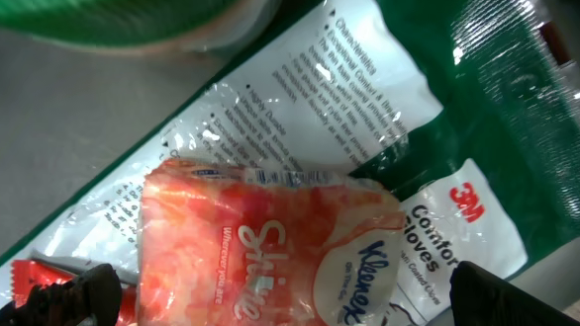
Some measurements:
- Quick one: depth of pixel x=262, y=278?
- It's roughly 8.9 cm from the lens.
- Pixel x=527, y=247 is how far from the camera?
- Roughly 12.2 cm.
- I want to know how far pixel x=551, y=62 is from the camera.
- Pixel x=551, y=62 sits about 10.6 cm away.
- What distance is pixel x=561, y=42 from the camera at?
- I'd estimate 10.4 cm.
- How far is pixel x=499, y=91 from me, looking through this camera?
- 10.7 cm from the camera.
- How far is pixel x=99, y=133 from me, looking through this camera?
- About 10.9 cm from the camera.
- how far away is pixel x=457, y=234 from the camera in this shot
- Somewhere near 11.6 cm.
